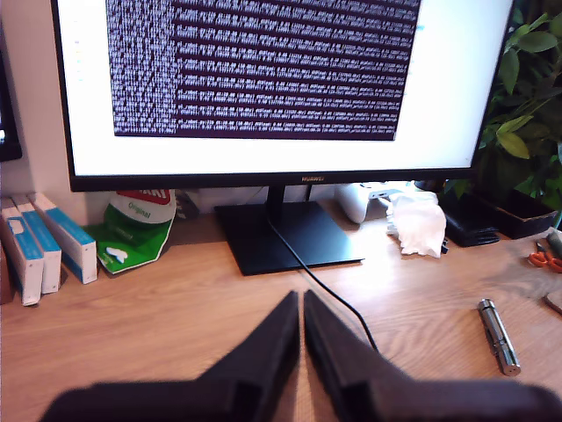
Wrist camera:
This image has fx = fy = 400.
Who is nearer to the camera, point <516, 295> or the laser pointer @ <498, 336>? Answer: The laser pointer @ <498, 336>.
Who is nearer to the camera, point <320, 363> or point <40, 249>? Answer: Point <320, 363>.
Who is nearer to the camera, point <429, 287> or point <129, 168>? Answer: Point <129, 168>.
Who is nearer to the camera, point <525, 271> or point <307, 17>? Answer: Point <307, 17>.
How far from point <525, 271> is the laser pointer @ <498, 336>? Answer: 21.3 cm.
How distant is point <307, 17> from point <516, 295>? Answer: 45.5 cm.
